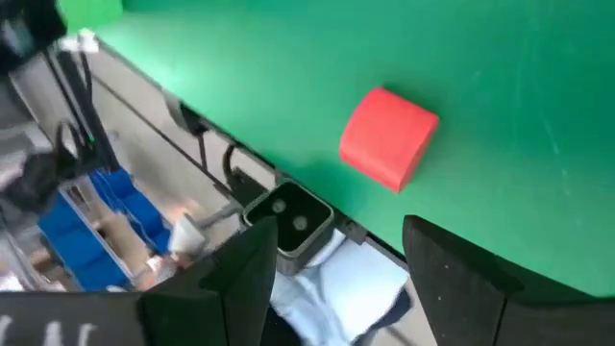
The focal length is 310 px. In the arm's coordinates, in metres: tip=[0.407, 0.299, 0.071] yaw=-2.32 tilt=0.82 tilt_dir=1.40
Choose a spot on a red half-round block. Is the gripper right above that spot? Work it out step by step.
Red half-round block: pixel (388, 137)
Where the gripper would land: (401, 166)
Gap right in the picture ≈ -0.010 m
Gap up in the picture ≈ 0.009 m
Picture right, in the arm's axes = (cos(yaw), sin(yaw)) = (cos(-2.32), sin(-2.32)) = (-0.681, -0.732)
Picture up, in the arm's axes = (-sin(yaw), cos(yaw)) = (0.732, -0.681)
Move = gap right × picture right + gap up × picture up = -0.010 × (-0.681, -0.732) + 0.009 × (0.732, -0.681) = (0.013, 0.001) m
Target = tip + move = (0.407, 0.299) + (0.013, 0.001) = (0.420, 0.300) m
Length of the move = √(0.013² + 0.001²) = 0.013 m
Lined up (within 0.02 m)? 0.013 < 0.02, so yes
